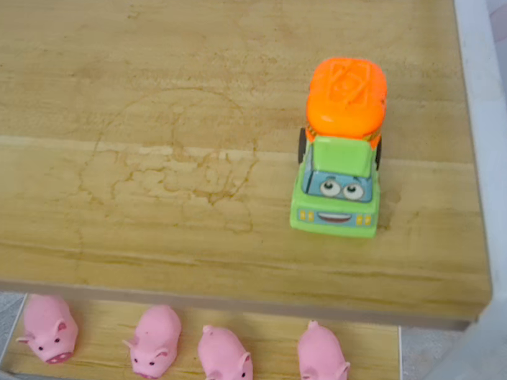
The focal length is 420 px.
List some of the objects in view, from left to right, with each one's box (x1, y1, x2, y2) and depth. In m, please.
pink toy pig: [17, 294, 78, 364], 0.289 m
pink toy pig: [124, 305, 181, 379], 0.281 m
green orange toy truck: [290, 58, 387, 238], 0.130 m

